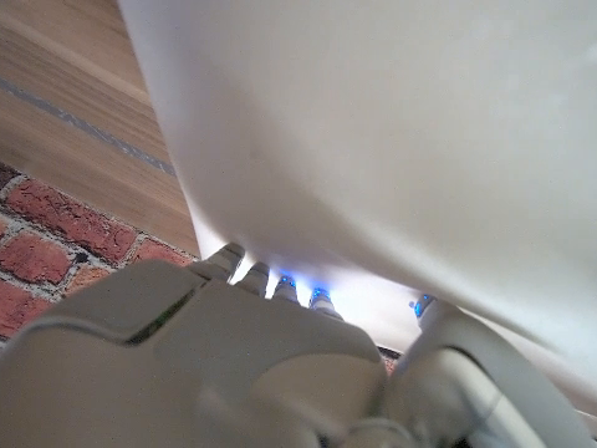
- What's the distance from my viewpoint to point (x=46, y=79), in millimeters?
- Roughly 225 millimeters
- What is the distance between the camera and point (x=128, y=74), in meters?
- Roughly 0.19 meters
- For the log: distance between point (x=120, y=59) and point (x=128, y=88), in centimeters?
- Roughly 2 centimeters
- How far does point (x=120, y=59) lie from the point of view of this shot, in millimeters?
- Roughly 177 millimeters
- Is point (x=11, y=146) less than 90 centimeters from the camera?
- Yes
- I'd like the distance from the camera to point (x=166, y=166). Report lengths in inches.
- Roughly 10 inches
